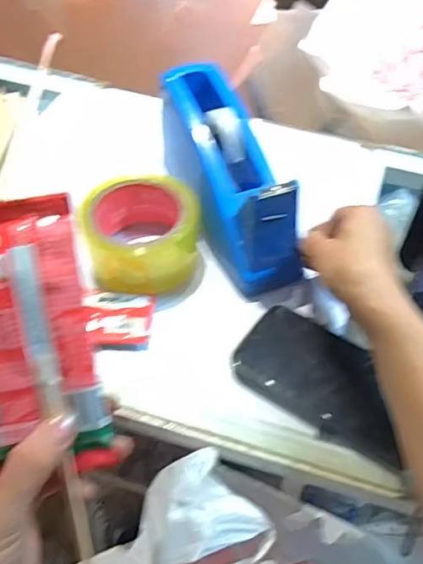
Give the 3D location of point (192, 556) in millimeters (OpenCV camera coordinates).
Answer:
(-13, 185, 351)

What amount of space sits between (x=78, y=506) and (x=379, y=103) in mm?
659

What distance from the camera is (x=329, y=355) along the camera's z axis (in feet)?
1.385

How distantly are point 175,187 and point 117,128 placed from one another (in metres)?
0.236

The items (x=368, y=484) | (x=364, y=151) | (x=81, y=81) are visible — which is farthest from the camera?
(x=81, y=81)

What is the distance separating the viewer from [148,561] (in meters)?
0.385

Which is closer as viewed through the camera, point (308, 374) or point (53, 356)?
point (53, 356)

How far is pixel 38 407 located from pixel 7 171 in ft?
1.266

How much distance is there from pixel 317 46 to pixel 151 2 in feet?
0.849

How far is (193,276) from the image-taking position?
1.610 ft

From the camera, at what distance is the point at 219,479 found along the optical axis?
0.391 meters

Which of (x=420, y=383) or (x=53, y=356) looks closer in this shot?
(x=53, y=356)

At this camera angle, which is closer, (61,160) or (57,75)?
(61,160)

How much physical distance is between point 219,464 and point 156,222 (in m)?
0.239

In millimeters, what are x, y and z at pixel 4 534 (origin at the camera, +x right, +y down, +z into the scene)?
(-92, 114, 244)

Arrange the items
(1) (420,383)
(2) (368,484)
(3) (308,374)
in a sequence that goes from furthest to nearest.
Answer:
(3) (308,374), (2) (368,484), (1) (420,383)

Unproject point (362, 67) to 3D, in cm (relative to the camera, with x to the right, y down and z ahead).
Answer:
(23.5, -33.3, 82.9)

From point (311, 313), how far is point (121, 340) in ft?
0.535

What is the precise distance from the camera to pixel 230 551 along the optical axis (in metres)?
0.501

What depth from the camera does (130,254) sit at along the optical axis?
1.530 feet

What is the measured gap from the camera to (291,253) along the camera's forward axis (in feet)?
1.506

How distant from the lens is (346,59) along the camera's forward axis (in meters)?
0.829

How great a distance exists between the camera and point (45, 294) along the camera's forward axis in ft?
0.869
